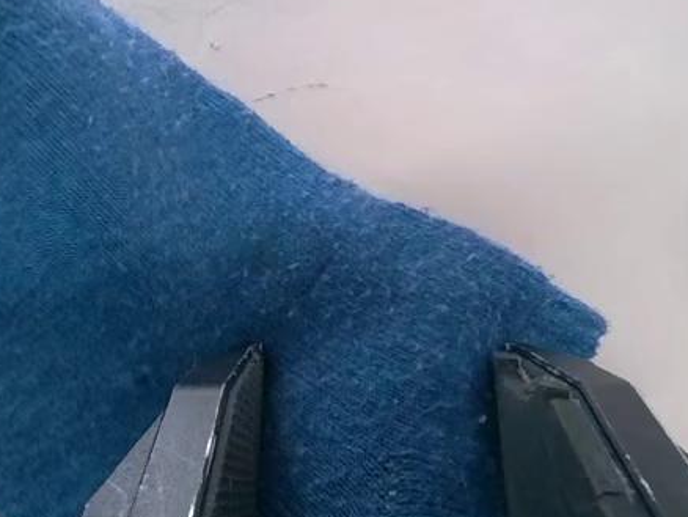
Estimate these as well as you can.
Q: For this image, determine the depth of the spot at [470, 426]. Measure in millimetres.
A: 90 millimetres.
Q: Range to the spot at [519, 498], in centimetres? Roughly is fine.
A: 8 centimetres.
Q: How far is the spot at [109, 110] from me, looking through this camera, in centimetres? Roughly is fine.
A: 10 centimetres.
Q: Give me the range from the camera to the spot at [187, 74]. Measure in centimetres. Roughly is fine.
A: 11 centimetres.
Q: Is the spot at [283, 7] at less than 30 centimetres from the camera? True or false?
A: True.
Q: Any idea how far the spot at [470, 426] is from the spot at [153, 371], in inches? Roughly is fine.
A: 2 inches.
